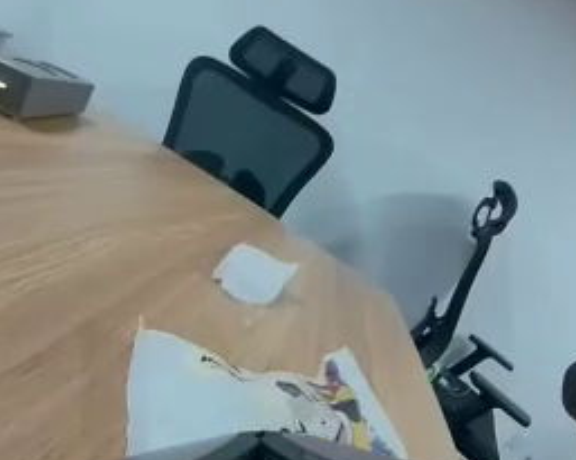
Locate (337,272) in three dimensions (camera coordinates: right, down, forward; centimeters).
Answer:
(9.5, 8.0, 64.3)

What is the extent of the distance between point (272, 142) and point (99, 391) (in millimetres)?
1012

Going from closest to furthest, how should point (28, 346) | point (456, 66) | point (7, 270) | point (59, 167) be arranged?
1. point (28, 346)
2. point (7, 270)
3. point (59, 167)
4. point (456, 66)

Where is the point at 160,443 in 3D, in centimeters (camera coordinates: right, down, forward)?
(-5.3, 8.9, 11.9)

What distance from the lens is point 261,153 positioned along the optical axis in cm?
107.5

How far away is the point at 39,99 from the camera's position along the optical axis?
40.8 cm

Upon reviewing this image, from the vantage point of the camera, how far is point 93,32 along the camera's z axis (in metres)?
1.505

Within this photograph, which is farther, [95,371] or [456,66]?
[456,66]

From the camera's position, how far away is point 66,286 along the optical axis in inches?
7.40

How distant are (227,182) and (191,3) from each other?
1055 mm

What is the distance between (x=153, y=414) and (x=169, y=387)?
1.6 centimetres

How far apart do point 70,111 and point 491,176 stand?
1.539 meters

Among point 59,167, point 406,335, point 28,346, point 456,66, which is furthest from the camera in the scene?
point 456,66

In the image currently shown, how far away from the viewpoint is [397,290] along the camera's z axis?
1508 mm

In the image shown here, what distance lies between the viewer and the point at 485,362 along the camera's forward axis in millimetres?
1443

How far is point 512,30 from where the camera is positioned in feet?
4.210

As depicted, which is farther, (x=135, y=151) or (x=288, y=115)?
(x=288, y=115)

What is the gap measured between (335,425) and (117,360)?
0.406ft

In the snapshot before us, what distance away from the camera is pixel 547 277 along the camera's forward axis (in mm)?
1405

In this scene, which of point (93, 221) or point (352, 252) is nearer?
point (93, 221)

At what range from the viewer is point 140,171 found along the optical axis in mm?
492

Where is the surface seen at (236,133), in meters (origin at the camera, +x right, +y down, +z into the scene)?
(-0.157, -0.304, 1.042)

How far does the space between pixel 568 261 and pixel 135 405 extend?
1877 millimetres
